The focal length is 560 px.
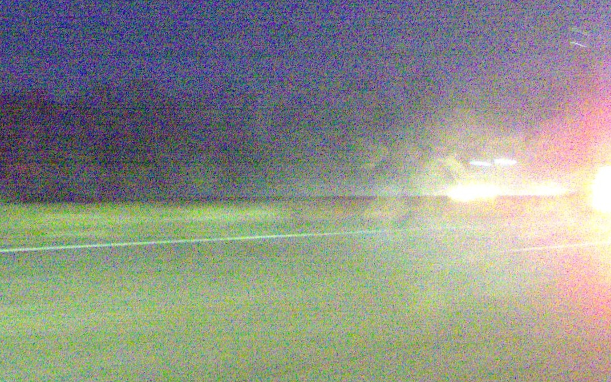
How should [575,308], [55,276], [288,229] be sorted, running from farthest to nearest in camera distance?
[288,229] → [55,276] → [575,308]

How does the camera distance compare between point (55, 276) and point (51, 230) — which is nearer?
point (55, 276)

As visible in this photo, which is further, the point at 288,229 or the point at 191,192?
the point at 191,192

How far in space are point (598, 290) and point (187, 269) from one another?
5.53 metres

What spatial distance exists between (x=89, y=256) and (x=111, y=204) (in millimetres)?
3202

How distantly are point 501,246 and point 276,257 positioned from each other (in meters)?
5.07

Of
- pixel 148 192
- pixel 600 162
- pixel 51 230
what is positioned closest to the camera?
pixel 51 230

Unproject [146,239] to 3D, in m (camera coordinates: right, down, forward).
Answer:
(-3.28, 0.96, 11.30)

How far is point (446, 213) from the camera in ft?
59.3

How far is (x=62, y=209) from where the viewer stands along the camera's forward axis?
11.3m

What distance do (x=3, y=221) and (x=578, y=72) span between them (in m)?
24.3

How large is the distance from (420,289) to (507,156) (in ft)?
126

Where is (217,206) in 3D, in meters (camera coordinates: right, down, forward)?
(-2.16, 0.37, 13.44)

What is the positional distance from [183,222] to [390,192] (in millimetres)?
10105

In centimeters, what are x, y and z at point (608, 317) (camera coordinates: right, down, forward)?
(324, 130, 642)

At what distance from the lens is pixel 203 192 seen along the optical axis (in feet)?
53.7

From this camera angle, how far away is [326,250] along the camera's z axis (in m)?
10.5

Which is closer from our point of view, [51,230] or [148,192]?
[51,230]

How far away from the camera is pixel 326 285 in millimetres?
7475

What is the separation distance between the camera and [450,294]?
7114 millimetres

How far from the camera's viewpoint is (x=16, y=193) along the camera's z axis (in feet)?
43.4

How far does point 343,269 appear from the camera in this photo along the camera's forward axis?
28.0 ft

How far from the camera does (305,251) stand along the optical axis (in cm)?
1039
